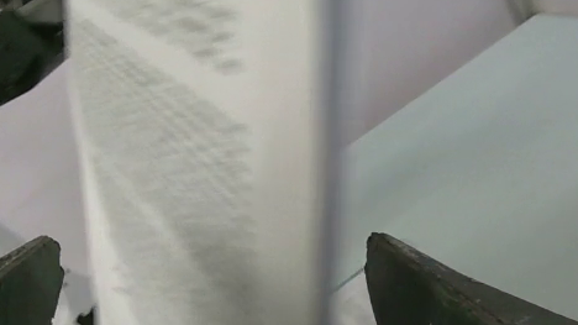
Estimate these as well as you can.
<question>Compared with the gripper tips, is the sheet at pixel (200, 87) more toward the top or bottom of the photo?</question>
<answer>top</answer>
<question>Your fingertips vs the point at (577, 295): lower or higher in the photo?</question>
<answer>higher</answer>
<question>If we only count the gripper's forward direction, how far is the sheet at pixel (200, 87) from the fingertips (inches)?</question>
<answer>approximately 0.7 inches</answer>
